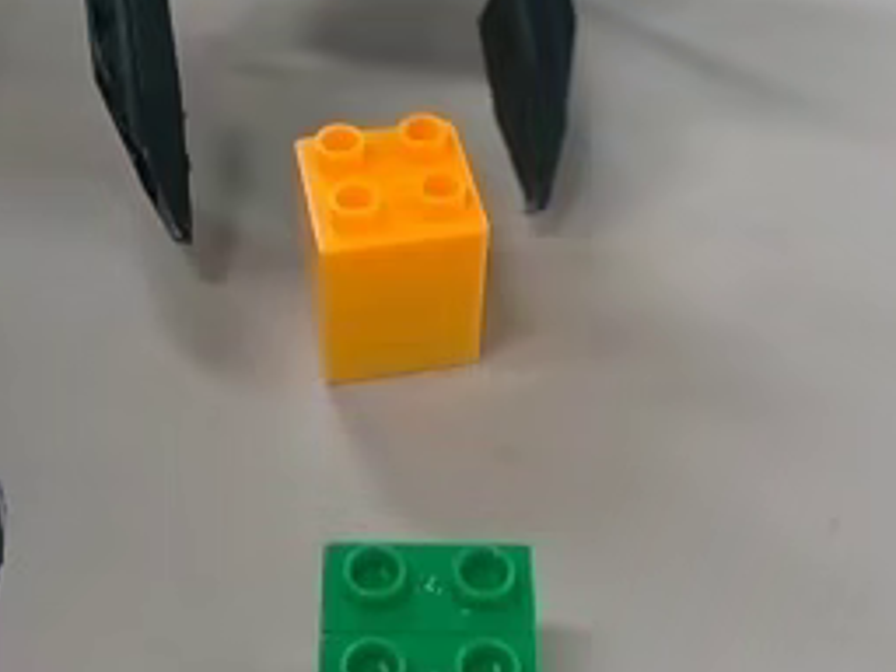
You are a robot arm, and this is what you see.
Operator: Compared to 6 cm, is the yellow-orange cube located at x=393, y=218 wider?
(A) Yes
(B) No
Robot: B
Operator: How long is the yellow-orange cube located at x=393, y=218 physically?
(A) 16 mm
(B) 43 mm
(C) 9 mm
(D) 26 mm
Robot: B
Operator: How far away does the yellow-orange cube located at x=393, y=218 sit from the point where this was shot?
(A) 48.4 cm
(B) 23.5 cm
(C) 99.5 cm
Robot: B
